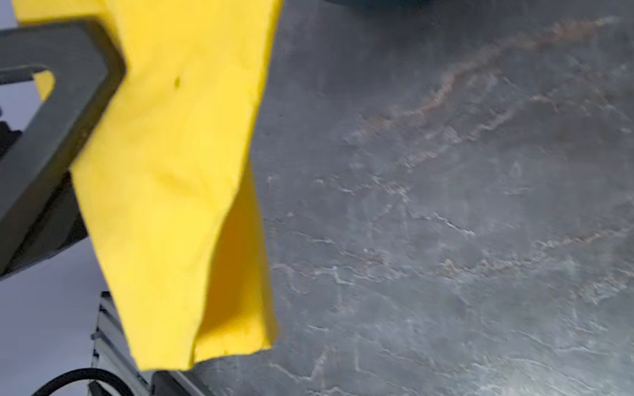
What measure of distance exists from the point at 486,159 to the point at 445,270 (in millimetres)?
64

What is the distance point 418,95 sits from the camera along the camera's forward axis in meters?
0.28

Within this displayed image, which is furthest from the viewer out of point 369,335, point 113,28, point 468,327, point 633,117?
point 369,335

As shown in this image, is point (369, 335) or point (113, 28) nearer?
point (113, 28)

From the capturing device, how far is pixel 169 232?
0.424 feet

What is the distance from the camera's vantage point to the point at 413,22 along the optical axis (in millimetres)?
294

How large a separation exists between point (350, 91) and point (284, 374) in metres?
0.21

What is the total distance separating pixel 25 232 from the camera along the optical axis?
6.21 inches

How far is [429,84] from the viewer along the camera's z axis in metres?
0.28

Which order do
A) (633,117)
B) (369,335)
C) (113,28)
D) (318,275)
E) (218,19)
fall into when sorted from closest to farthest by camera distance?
(218,19)
(113,28)
(633,117)
(369,335)
(318,275)

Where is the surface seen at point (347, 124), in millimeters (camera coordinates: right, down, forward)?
(25, -49, 338)

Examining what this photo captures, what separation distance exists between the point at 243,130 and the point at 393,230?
20.1 cm

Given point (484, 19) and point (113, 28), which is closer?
point (113, 28)

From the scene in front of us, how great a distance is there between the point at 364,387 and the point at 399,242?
0.304 feet

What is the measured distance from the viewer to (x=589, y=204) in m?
0.19

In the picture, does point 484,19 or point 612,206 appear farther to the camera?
point 484,19

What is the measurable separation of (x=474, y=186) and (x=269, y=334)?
150mm

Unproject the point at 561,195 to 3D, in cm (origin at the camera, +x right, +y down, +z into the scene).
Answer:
(11.7, -0.1, 20.4)

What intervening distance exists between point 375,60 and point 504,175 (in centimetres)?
13.0

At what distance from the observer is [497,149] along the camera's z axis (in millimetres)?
235

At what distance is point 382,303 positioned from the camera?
297 mm

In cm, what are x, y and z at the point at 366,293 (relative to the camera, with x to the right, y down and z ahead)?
(3.5, 5.9, 31.0)

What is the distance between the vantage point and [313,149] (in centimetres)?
37.0
